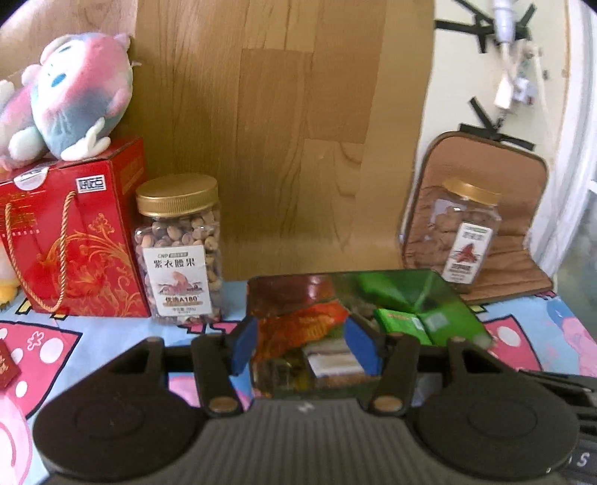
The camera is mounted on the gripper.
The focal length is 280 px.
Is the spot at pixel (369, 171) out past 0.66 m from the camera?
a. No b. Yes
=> a
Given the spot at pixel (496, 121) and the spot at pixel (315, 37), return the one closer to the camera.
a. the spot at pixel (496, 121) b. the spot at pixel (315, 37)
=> b
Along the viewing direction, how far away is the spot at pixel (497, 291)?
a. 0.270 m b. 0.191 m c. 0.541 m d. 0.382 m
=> d
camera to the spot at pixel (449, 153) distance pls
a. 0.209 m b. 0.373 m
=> b
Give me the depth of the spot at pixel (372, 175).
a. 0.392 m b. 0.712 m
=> a
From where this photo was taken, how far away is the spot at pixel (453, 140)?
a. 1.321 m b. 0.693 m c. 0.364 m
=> c
